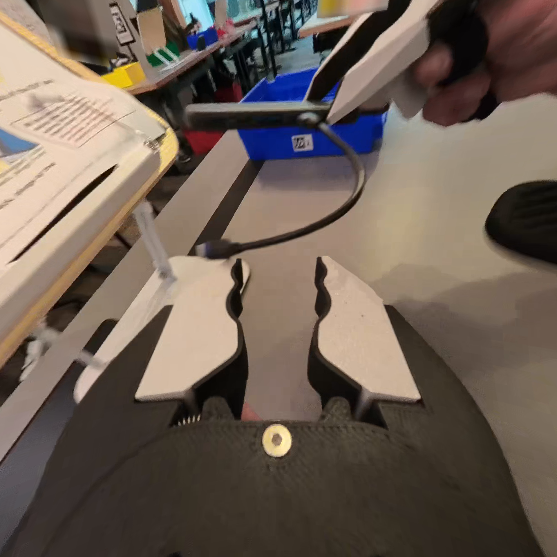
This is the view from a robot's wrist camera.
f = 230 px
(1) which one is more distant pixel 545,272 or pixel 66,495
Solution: pixel 545,272
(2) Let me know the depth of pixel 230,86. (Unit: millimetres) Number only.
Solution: 2915
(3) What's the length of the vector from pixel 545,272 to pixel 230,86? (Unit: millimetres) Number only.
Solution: 3690
